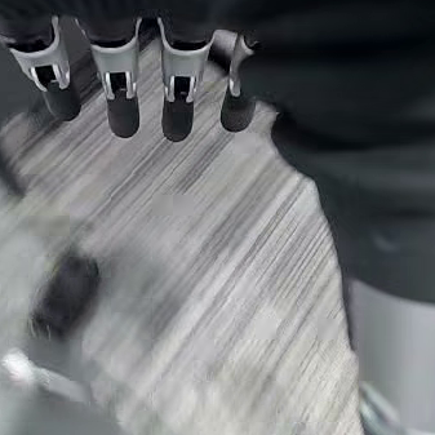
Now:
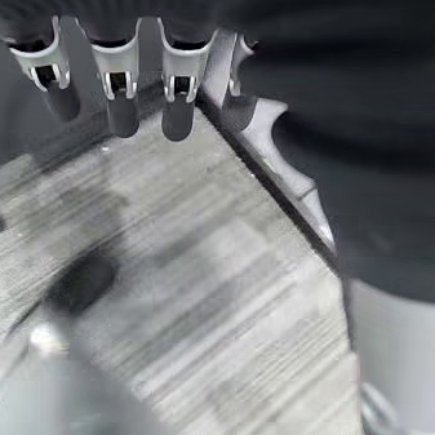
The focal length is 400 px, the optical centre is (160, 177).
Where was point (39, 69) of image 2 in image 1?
on the gripper
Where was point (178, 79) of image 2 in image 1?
on the gripper
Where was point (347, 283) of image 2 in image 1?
on the gripper
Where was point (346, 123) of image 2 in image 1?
on the gripper
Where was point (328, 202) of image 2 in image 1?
on the gripper
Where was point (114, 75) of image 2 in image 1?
on the gripper
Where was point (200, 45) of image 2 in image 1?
on the gripper
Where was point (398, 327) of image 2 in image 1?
on the gripper
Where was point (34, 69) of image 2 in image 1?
on the gripper
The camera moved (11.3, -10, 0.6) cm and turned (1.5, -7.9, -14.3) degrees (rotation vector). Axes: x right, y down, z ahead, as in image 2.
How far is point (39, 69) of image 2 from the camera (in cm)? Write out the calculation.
Match in image 1: it moves with the camera, so can't triangulate
Estimated depth ~ 15.0 cm
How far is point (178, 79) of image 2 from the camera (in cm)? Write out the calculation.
Match in image 1: it moves with the camera, so can't triangulate
Estimated depth ~ 17.4 cm
